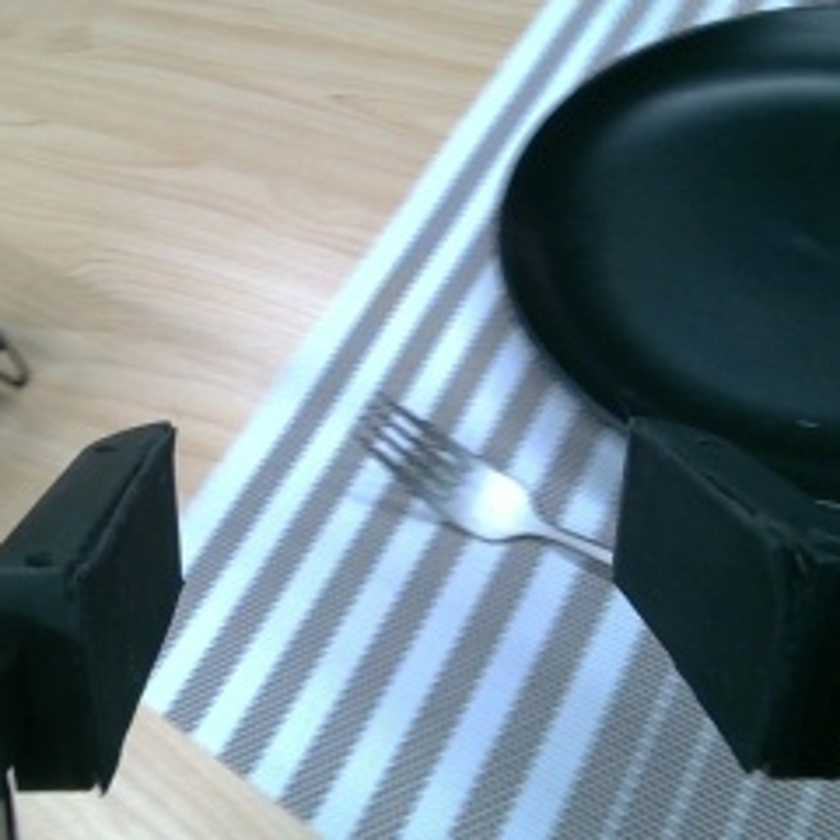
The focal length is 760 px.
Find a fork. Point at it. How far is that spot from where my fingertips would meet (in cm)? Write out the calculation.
Where the fingertips would meet: pixel (398, 464), depth ~ 11.2 cm
Fork: pixel (481, 498), depth ~ 24.9 cm
Forward = object depth - fingertip depth = 24.9 - 11.2 = 13.7 cm
Right of the fingertips ~ 3.8 cm
Down from the fingertips ~ 1.9 cm
Straight-line distance = sqrt(forward**2 + right**2 + down**2) = sqrt(13.7**2 + 3.8**2 + 1.9**2) = 14.3 cm
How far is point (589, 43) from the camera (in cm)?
34.7
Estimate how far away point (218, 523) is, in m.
0.266
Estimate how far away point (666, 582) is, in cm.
9.0
